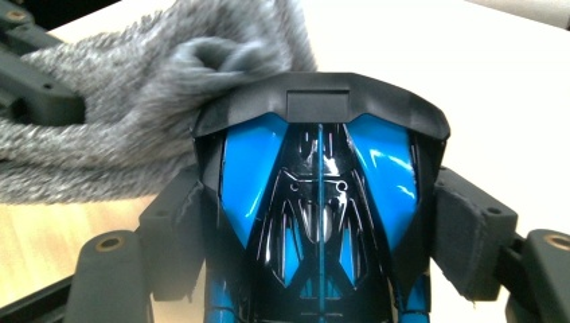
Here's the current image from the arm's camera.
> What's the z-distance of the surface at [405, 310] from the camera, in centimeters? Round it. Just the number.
7
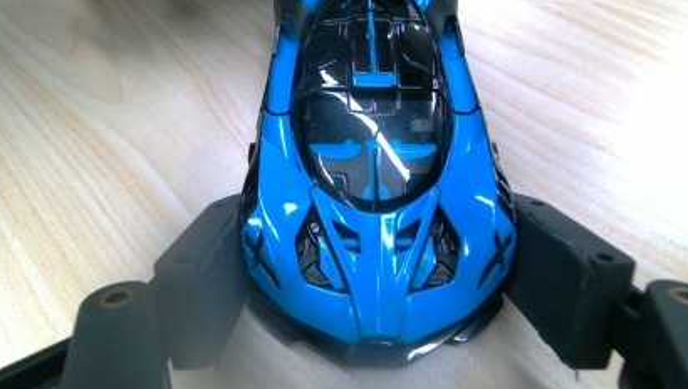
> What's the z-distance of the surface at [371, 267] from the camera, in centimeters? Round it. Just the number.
7
